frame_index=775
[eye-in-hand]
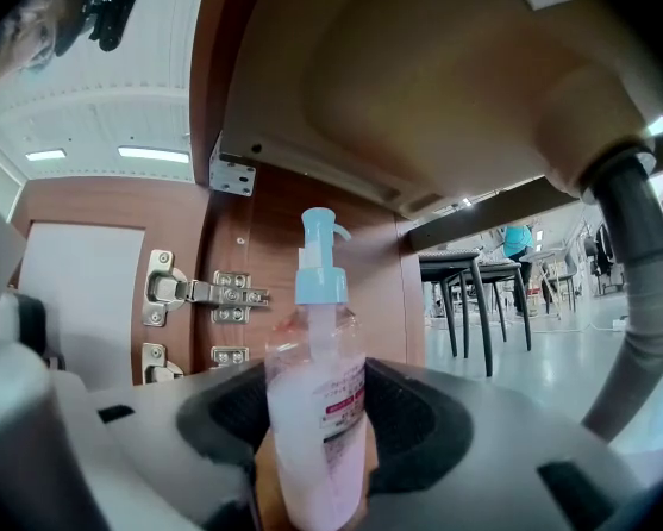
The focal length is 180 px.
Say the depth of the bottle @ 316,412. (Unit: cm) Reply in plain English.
6.5cm, roughly.

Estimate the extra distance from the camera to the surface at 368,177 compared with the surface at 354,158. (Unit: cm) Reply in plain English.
Just about 3.7cm.

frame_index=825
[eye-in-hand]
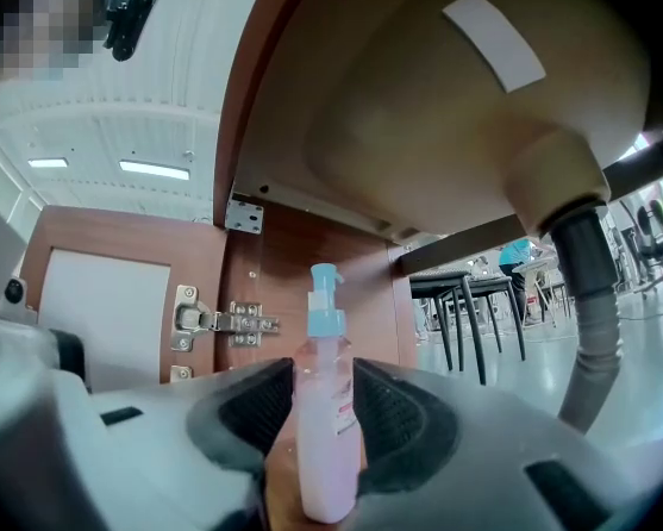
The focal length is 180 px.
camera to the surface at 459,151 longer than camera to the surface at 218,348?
No.

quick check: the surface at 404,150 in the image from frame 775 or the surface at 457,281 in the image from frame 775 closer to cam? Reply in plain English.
The surface at 404,150 in the image from frame 775 is closest.

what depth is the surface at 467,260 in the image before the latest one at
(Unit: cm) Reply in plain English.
It's 49.9cm away.

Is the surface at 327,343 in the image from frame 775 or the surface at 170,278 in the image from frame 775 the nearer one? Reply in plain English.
The surface at 327,343 in the image from frame 775.

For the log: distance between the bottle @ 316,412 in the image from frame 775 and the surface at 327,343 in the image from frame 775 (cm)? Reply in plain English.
Around 3.2cm, point to point.

